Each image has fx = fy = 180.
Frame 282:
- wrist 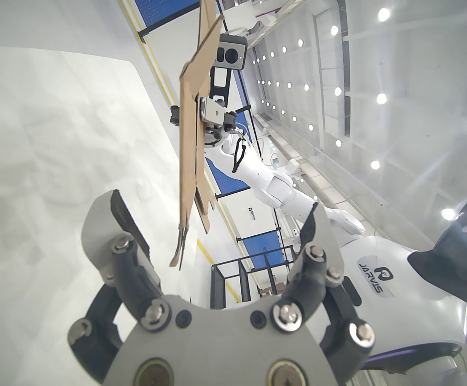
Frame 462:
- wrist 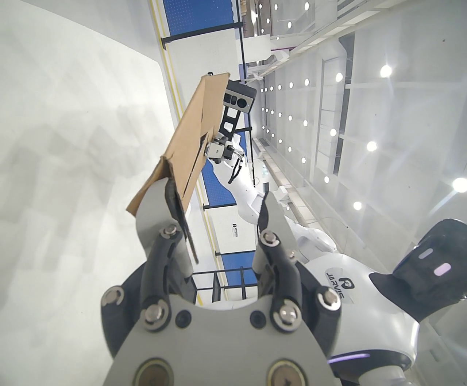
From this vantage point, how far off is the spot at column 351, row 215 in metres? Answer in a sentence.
The camera is separated from the spot at column 351, row 215 by 4.35 m.
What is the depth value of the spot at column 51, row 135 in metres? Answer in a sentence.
The image puts the spot at column 51, row 135 at a depth of 0.20 m.
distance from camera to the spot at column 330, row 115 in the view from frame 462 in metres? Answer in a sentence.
The spot at column 330, row 115 in the view from frame 462 has a depth from the camera of 4.46 m.
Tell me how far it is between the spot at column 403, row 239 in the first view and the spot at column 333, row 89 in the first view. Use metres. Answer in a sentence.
Taking depth into account, the spot at column 403, row 239 in the first view and the spot at column 333, row 89 in the first view are 3.81 m apart.
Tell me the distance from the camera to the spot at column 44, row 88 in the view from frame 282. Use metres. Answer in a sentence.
The spot at column 44, row 88 in the view from frame 282 is at a depth of 0.23 m.
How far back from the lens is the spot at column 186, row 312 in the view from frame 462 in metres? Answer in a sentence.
The camera sees the spot at column 186, row 312 in the view from frame 462 at a depth of 0.06 m.
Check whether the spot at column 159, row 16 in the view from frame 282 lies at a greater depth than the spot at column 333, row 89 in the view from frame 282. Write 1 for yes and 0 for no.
0
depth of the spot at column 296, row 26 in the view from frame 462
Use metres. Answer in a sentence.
The spot at column 296, row 26 in the view from frame 462 sits 4.51 m from the camera.
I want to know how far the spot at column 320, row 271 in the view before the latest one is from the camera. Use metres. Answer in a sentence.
The camera's distance to the spot at column 320, row 271 in the view before the latest one comes out to 0.07 m.
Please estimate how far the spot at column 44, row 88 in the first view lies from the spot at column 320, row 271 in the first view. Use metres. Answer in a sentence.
Taking depth into account, the spot at column 44, row 88 in the first view and the spot at column 320, row 271 in the first view are 0.38 m apart.
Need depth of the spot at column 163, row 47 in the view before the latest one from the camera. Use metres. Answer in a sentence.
The spot at column 163, row 47 in the view before the latest one has a depth from the camera of 2.45 m.
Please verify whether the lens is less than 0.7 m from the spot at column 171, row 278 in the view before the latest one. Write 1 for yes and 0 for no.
1
